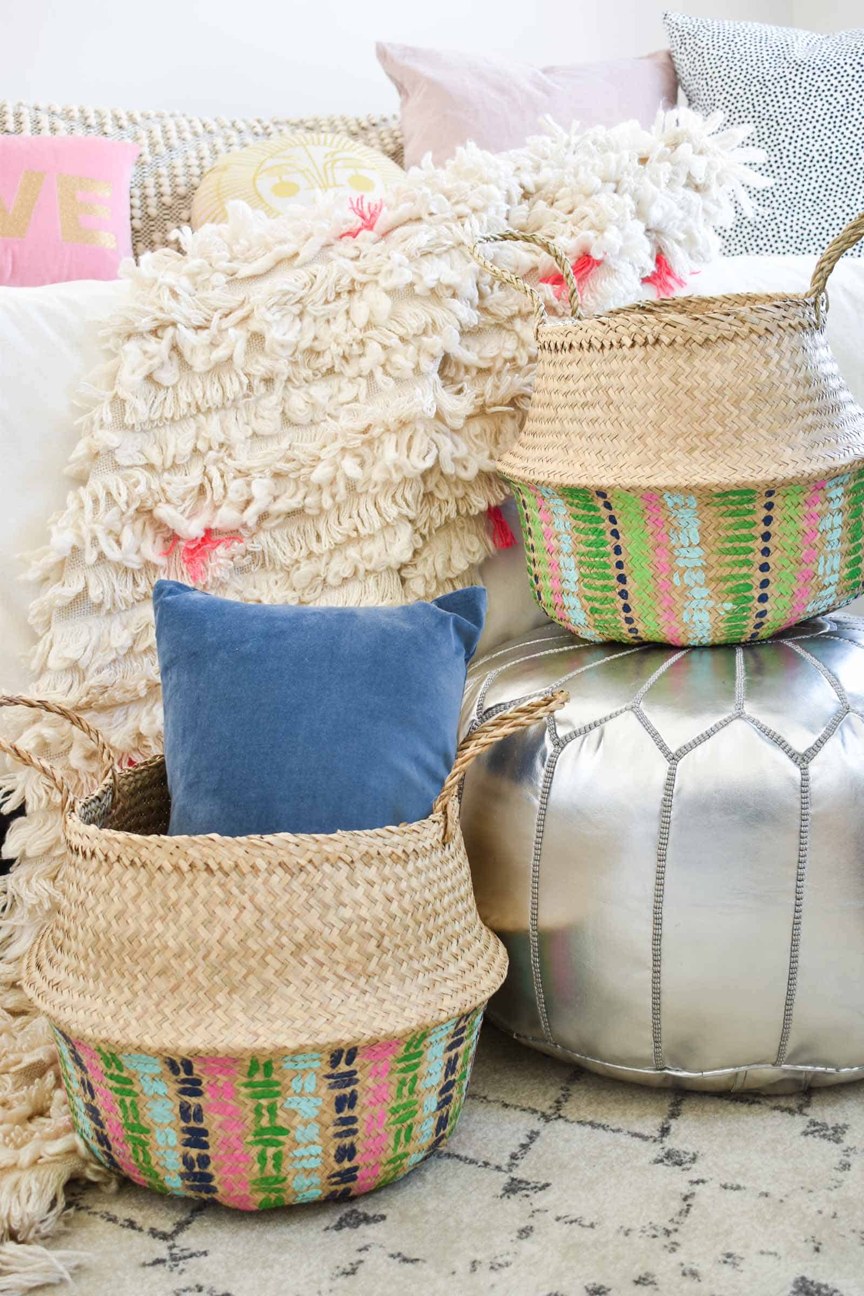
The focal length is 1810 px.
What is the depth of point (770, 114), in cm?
269.8
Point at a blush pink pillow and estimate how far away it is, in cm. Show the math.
Pixel: (515, 96)
Edge pixels: (402, 101), (676, 88)
Size in the image = sqrt((676 - 402)^2 + (101 - 88)^2) = 274 px
Physical size: about 40.7 cm
Distance from the camera = focal length * physical size / size in the image = 1810 * 40.7 / 274 = 268.9 cm
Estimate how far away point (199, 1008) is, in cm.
143.1
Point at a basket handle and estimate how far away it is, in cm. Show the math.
Pixel: (490, 740)
Edge pixels: (433, 813), (559, 688)
Size in the image = sqrt((559 - 433)^2 + (813 - 688)^2) = 177 px
Physical size: about 15.1 cm
Distance from the camera = focal length * physical size / size in the image = 1810 * 15.1 / 177 = 154.4 cm
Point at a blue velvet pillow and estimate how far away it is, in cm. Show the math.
Pixel: (309, 710)
Edge pixels: (166, 726), (461, 692)
Size in the image = sqrt((461 - 166)^2 + (726 - 692)^2) = 297 px
Physical size: about 25.8 cm
Distance from the camera = focal length * physical size / size in the image = 1810 * 25.8 / 297 = 157.2 cm
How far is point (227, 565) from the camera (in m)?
1.800
